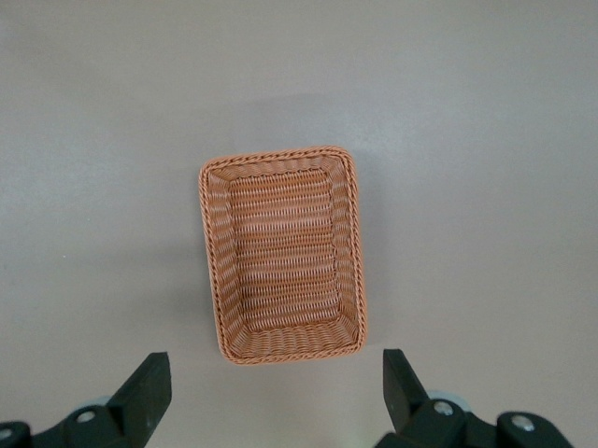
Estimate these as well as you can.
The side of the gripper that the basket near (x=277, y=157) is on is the left.
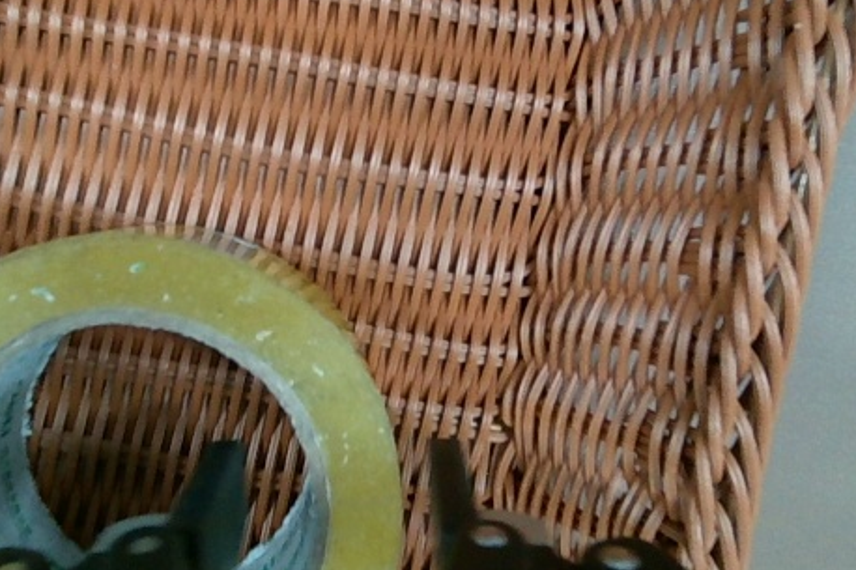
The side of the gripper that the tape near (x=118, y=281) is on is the left.
